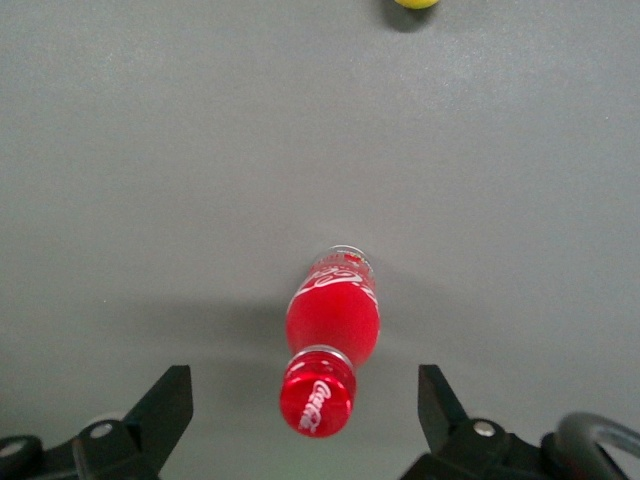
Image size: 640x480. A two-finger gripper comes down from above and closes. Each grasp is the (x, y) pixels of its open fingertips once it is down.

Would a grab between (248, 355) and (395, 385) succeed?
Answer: Yes

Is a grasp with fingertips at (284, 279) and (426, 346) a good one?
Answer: No

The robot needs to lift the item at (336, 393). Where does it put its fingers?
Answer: [[266, 353], [380, 372]]

